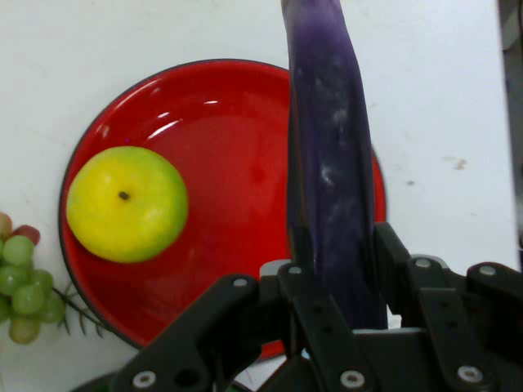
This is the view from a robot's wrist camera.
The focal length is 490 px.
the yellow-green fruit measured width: 79 millimeters
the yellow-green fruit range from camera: 327 millimeters
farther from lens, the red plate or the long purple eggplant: the red plate
